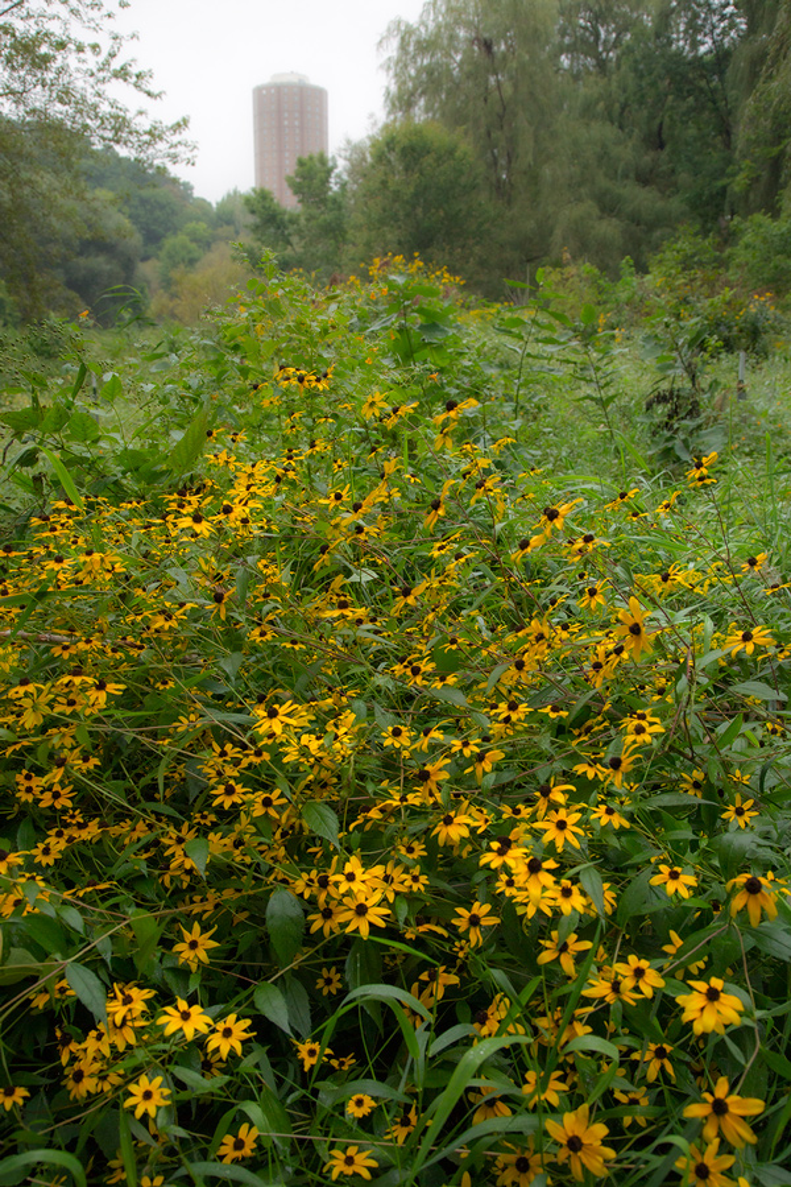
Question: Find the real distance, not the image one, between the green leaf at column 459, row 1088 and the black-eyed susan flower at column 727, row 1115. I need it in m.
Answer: It's about 0.194 m.

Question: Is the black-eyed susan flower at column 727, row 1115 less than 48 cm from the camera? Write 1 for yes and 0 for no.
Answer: 0

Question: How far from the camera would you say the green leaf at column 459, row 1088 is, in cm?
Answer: 63.8 cm or so.

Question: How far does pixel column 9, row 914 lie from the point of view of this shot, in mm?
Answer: About 682 mm from the camera.

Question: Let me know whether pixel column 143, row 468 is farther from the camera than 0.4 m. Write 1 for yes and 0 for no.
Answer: 1

